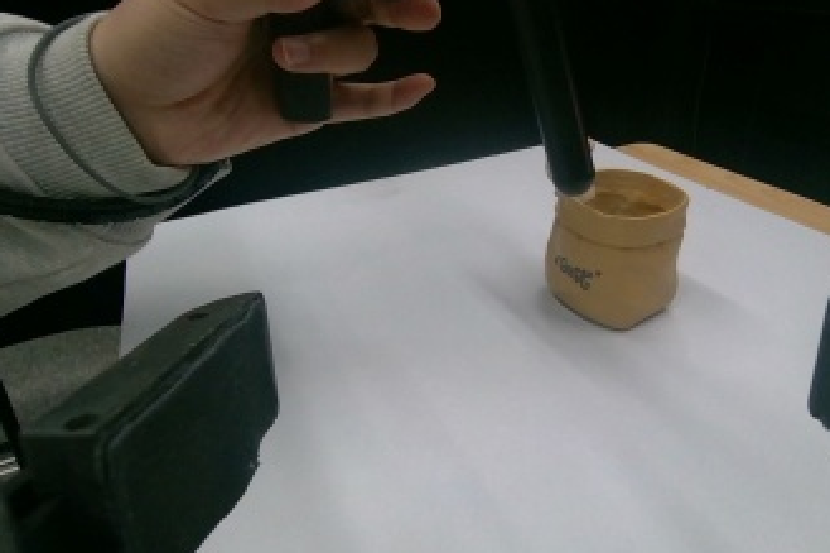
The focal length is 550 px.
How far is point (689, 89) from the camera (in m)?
1.455
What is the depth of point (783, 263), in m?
0.403
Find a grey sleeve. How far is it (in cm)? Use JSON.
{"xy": [26, 258], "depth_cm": 25.9}
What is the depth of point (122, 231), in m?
0.280
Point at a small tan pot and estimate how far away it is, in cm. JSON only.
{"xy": [616, 238], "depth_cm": 30.6}
